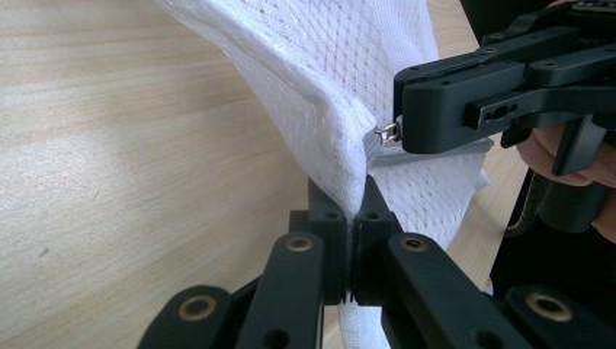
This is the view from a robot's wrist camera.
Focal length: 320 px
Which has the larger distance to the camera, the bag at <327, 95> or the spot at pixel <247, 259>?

The spot at pixel <247, 259>.

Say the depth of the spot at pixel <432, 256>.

0.066 m.

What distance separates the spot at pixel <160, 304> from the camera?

0.099 m.

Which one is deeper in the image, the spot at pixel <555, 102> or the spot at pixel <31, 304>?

The spot at pixel <555, 102>.

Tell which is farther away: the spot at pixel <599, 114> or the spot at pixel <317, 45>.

The spot at pixel <317, 45>.

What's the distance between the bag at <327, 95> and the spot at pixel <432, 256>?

0.050 m.

